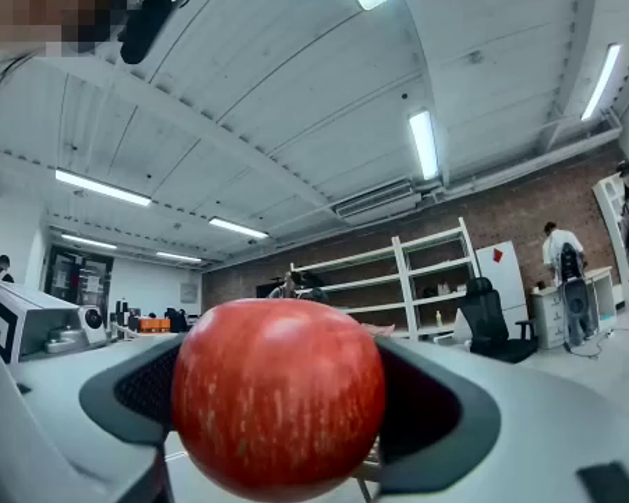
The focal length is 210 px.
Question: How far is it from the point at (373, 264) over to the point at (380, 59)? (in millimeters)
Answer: About 2690 millimeters.

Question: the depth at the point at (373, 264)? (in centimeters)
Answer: About 329.6 centimeters.

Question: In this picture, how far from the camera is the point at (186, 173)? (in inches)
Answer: About 75.7 inches.

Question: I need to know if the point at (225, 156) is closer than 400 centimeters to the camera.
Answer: Yes.

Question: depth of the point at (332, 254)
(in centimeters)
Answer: About 374.4 centimeters.

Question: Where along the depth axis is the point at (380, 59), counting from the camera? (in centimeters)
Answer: About 110.8 centimeters.

